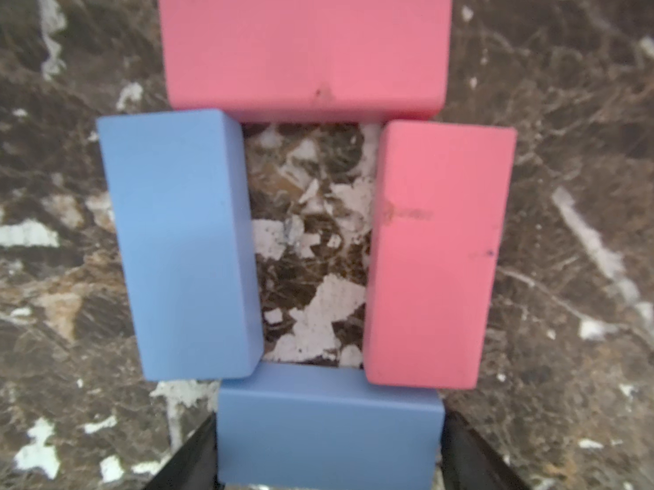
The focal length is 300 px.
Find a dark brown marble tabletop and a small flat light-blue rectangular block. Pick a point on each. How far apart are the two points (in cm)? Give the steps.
Dark brown marble tabletop: at (5, 179), depth ≈ 8.2 cm
Small flat light-blue rectangular block: at (327, 449), depth ≈ 7.9 cm
Gap in the image plane ≈ 11.3 cm
Depth gap = 8.2 - 7.9 = 0.3 cm
Distance = √(gap in the image plane² + depth gap²) = √(11.3² + 0.3²) = 11.3 cm
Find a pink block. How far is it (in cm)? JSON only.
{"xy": [438, 257], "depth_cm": 7.1}
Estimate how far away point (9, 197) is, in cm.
8.3
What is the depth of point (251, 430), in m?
0.079
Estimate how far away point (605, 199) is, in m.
0.083
